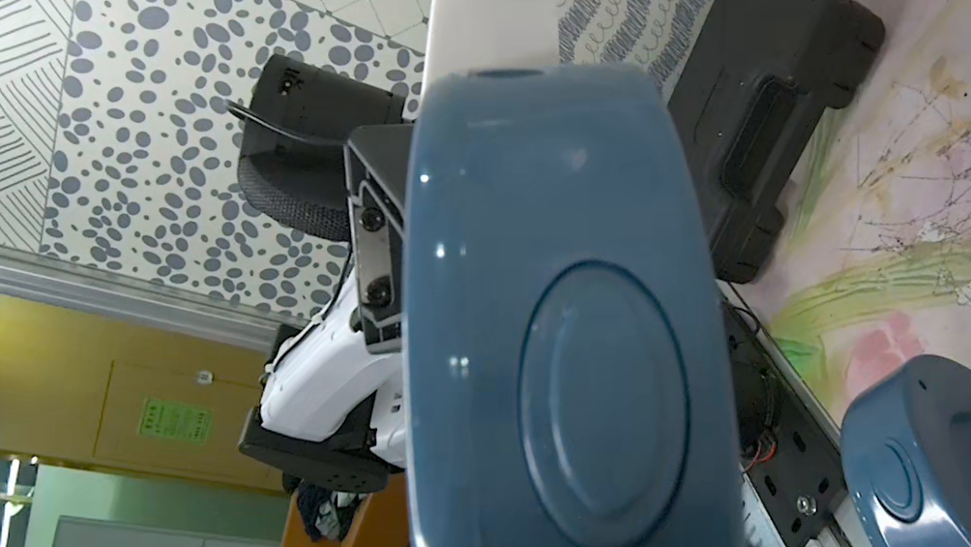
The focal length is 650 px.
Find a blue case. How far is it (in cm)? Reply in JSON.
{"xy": [573, 433], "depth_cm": 7.5}
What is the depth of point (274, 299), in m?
0.726
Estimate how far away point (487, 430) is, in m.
0.075
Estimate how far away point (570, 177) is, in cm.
8.6
